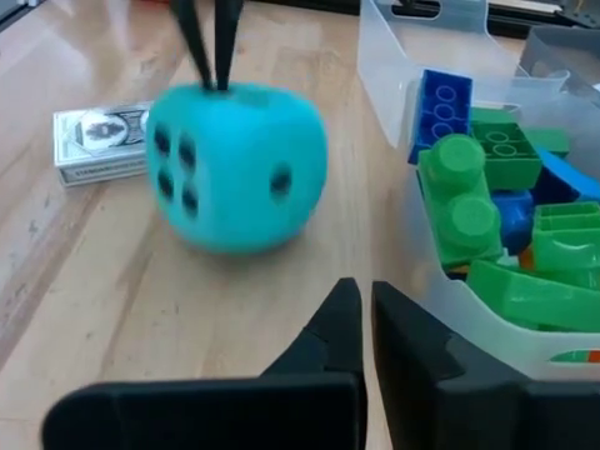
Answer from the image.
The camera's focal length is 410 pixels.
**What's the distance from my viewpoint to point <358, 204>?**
302mm.

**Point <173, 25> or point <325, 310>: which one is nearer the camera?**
Point <325, 310>.

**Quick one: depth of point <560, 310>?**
169mm.

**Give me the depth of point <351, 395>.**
35mm.

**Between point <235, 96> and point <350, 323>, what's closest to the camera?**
Point <350, 323>.

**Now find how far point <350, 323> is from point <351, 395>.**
43mm.

